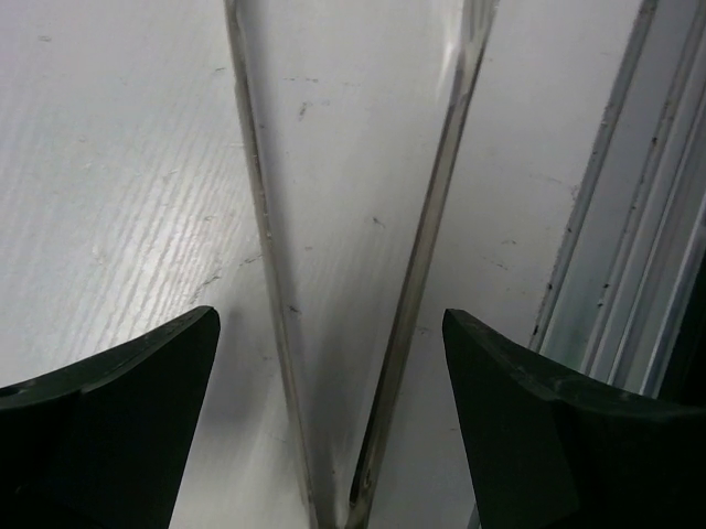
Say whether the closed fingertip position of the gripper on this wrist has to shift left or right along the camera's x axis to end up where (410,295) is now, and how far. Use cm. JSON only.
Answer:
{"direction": "right", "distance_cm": 3.3}

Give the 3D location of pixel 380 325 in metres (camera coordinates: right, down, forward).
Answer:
(0.015, 0.024, 0.182)

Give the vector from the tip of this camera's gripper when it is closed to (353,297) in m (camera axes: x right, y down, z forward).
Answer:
(0.009, -0.005, 0.031)

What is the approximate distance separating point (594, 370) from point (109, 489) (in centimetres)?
20.3

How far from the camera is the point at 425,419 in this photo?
18.5 centimetres

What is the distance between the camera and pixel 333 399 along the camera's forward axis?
17.9cm

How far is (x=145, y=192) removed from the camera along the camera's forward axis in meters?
0.17

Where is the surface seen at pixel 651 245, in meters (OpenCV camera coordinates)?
(0.153, -0.012, 0.214)

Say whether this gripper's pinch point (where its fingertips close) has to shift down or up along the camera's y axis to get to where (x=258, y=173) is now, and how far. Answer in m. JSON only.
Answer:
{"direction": "up", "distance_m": 0.055}

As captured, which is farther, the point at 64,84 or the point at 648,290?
the point at 648,290

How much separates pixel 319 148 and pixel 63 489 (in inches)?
5.58

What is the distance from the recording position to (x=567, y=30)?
19.5 centimetres

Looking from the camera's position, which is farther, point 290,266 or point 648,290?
point 648,290

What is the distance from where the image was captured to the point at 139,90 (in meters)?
0.17

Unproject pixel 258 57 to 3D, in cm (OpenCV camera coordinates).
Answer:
(-3.5, -8.6, 17.4)

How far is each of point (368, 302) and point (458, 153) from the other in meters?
0.07

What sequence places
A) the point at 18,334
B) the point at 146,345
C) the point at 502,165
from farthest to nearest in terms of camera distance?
the point at 502,165 → the point at 18,334 → the point at 146,345

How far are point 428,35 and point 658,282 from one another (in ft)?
0.53

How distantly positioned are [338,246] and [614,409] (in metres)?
0.13

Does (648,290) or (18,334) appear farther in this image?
(648,290)

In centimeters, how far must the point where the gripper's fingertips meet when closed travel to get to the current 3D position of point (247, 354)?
4.5

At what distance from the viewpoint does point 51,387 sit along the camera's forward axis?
0.261 feet

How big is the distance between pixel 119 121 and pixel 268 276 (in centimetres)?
8.3

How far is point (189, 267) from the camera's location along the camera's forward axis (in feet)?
0.56

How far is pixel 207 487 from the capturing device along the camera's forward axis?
0.562 ft

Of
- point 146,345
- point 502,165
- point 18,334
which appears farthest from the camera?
point 502,165

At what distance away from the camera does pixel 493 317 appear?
190 millimetres
